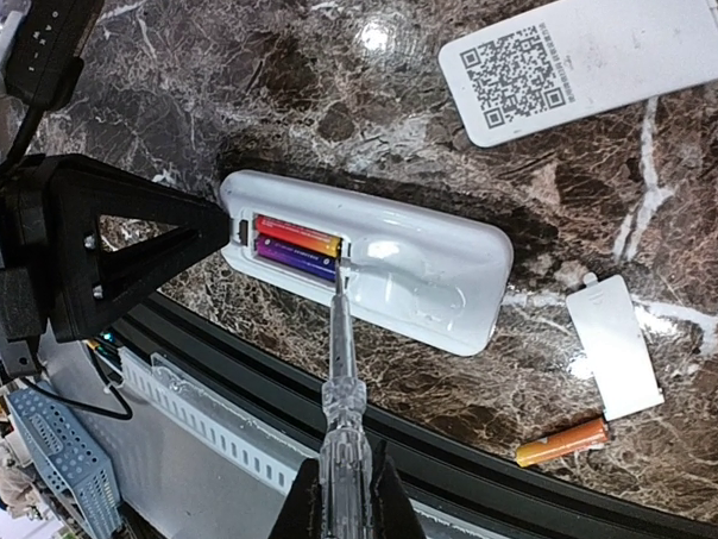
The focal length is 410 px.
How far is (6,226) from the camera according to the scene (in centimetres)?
9.4

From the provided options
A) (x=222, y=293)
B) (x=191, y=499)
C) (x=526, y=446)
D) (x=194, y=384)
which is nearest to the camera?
(x=526, y=446)

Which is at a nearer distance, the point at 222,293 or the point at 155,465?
the point at 222,293

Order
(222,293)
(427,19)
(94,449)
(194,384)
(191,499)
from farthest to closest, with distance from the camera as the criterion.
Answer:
(94,449), (191,499), (194,384), (222,293), (427,19)

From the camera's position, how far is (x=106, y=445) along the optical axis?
459 millimetres

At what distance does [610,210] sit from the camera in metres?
0.12

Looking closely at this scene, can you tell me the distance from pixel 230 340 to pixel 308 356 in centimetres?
5.8

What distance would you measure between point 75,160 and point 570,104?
0.18 m

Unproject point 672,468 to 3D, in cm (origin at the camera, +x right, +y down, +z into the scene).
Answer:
(14.6, 9.1, 13.5)

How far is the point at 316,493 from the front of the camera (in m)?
0.07

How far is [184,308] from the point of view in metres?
0.25

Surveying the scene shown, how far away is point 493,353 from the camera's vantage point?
0.529 ft

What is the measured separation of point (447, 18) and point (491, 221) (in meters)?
0.08

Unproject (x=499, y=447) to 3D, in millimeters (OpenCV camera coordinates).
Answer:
(68, 85, 174)

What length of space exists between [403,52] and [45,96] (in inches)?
5.17

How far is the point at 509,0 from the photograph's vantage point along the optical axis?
11.3cm

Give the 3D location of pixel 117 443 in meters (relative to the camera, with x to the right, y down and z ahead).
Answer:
(-0.309, 0.224, 0.427)

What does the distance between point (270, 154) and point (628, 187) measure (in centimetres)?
14.9

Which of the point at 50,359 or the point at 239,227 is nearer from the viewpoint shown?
the point at 239,227

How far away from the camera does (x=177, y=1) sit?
0.566 ft

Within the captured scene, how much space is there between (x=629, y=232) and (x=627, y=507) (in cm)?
14.1

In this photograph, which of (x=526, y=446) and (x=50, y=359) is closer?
(x=526, y=446)

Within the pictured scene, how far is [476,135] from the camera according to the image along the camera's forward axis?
117 mm
